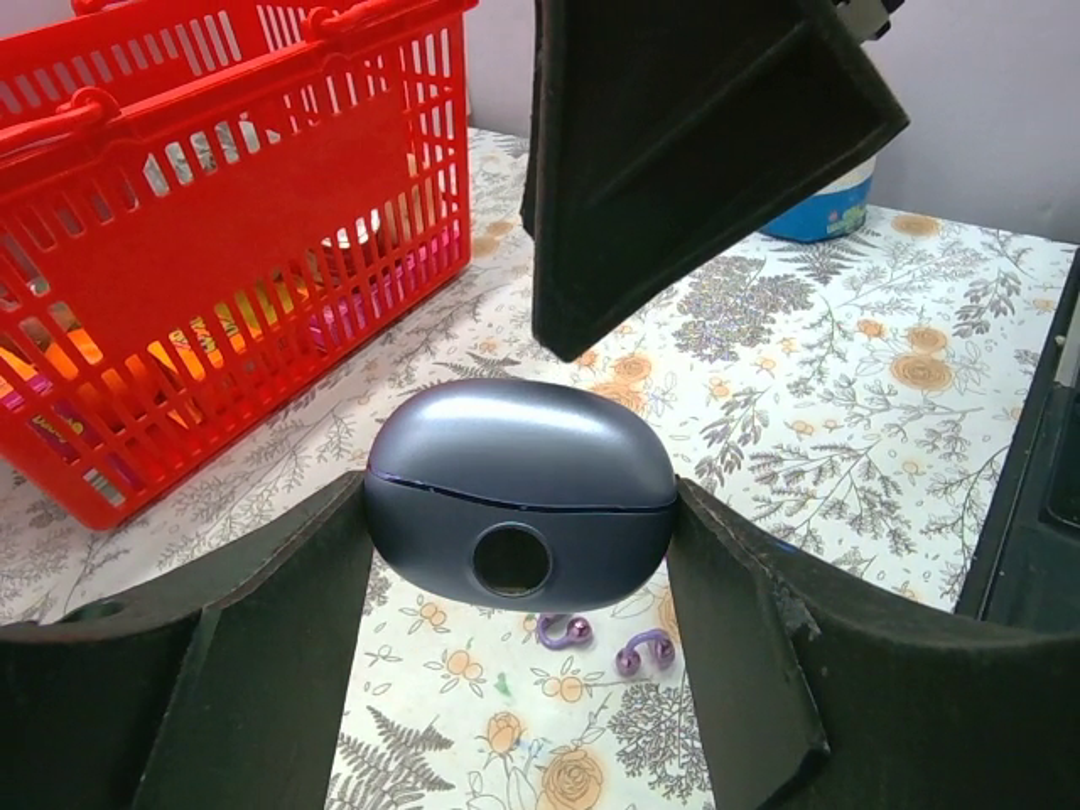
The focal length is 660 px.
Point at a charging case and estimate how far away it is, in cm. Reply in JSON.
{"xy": [518, 496], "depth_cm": 12.3}
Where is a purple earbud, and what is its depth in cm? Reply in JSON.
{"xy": [628, 658], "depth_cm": 32.8}
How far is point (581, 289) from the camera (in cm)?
14.0
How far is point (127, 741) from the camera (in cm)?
5.9
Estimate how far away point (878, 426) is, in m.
0.434
